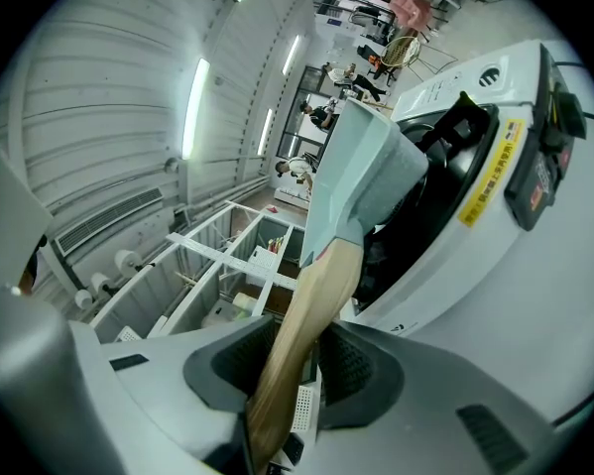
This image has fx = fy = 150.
Is the spot at pixel x=389, y=310 farther from the camera than the spot at pixel x=249, y=215, or is it the other way around?
[A] the spot at pixel x=249, y=215
[B] the spot at pixel x=389, y=310
=> A
Is the spot at pixel x=243, y=301 farther from the camera than the spot at pixel x=210, y=141, or is it the other way around?
[A] the spot at pixel x=243, y=301
[B] the spot at pixel x=210, y=141
=> B
Is the spot at pixel x=234, y=252 farther from the camera than the spot at pixel x=225, y=193, or is it the other way around?
[A] the spot at pixel x=234, y=252
[B] the spot at pixel x=225, y=193
=> B
Depth reading at the spot at pixel x=206, y=264?
[A] 2.38 m
[B] 1.65 m
=> B
What's the distance between the spot at pixel x=249, y=215 and the spot at pixel x=243, y=301?
[A] 1.24 m
[B] 2.46 m
=> A
The spot at pixel x=234, y=252 to the spot at pixel x=210, y=141, how far?
[A] 1.08 m
[B] 0.25 m
[C] 0.52 m
[D] 2.23 m
=> D
How much is the distance from the spot at pixel x=225, y=193 to the spot at pixel x=206, y=264?
[A] 11.34 m
[B] 3.21 m
[C] 1.71 m
[D] 6.03 m
=> C
